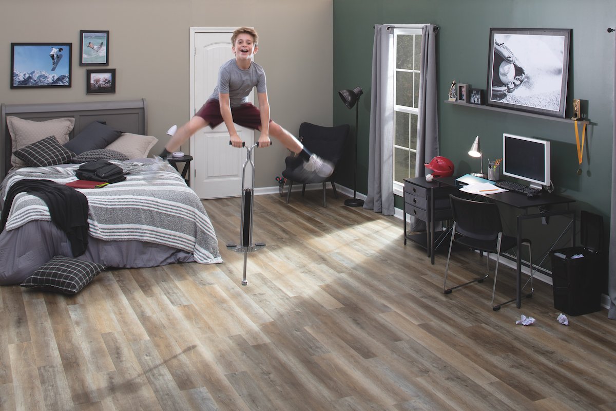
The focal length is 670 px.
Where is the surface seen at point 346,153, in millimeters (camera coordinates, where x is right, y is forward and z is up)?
(500, 8703, 666)

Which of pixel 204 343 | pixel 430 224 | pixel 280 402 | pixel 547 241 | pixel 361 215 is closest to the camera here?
pixel 280 402

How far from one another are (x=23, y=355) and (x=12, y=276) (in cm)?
136

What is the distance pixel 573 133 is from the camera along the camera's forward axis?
17.3 ft

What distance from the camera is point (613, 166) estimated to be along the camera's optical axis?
4801mm

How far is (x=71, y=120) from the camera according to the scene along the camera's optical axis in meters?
7.60

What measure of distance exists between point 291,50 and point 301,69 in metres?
0.28

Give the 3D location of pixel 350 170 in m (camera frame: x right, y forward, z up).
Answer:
(0.55, 8.69, 0.45)

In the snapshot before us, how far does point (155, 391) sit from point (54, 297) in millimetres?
1845

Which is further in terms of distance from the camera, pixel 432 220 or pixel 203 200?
pixel 203 200

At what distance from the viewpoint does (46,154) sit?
22.9 ft

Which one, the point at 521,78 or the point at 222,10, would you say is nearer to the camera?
the point at 521,78

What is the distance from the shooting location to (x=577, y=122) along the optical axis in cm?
509

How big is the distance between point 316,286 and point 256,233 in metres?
1.67

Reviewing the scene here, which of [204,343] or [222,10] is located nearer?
[204,343]

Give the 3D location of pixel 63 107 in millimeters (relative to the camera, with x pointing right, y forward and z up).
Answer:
(-2771, 7637, 1114)

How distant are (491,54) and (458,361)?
295 centimetres

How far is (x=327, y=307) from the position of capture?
5164 millimetres

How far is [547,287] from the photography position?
5570 mm

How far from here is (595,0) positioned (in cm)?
492

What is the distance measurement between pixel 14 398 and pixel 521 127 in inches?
173

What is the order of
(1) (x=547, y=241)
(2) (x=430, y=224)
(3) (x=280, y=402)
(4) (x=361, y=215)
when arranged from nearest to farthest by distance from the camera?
(3) (x=280, y=402) < (1) (x=547, y=241) < (2) (x=430, y=224) < (4) (x=361, y=215)

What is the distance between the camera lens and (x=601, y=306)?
5156 mm
